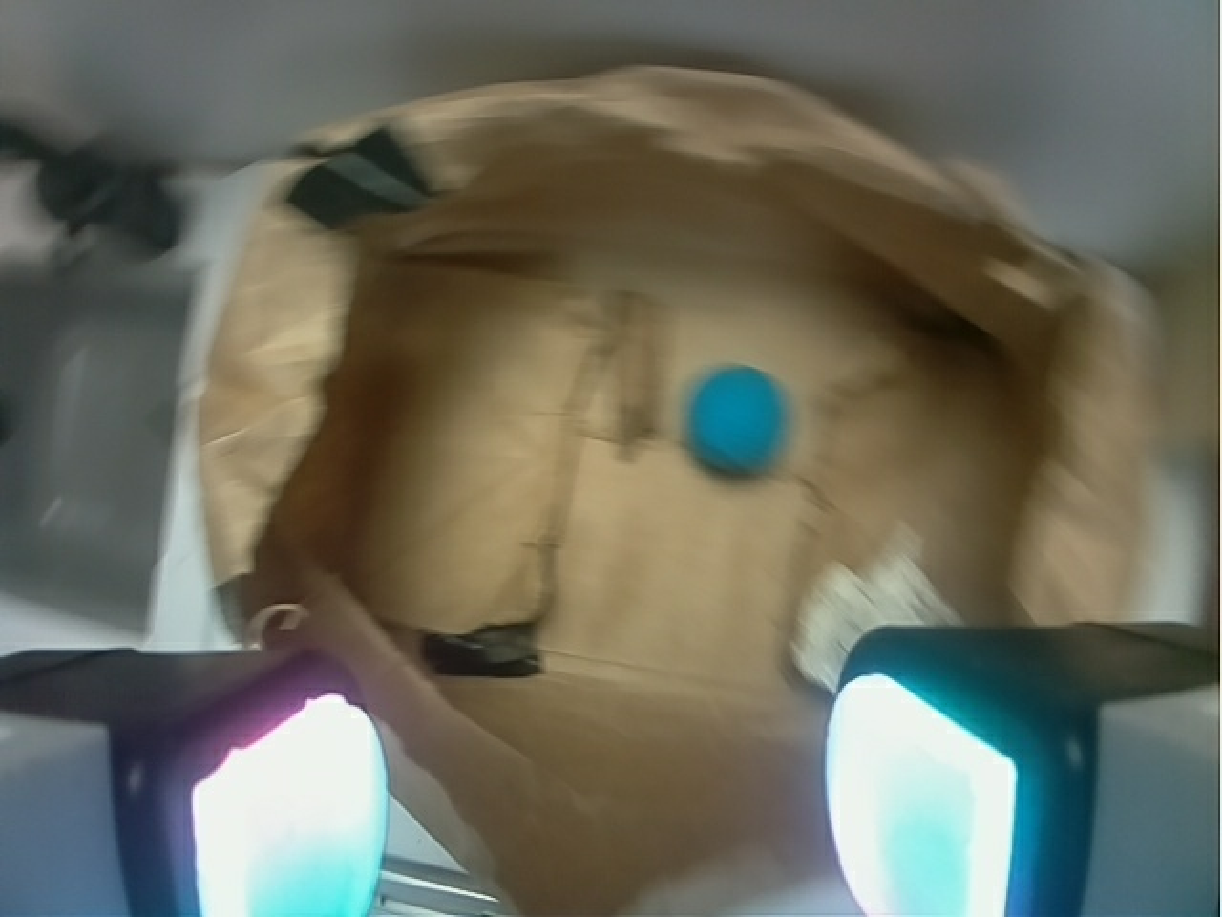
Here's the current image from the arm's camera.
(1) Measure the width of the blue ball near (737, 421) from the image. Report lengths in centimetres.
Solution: 3.8
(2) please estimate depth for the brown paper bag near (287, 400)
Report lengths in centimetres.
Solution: 16.4
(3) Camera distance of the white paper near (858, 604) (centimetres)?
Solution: 24.6
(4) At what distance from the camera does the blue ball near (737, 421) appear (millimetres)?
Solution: 231
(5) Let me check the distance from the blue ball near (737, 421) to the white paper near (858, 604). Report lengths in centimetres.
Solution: 9.0
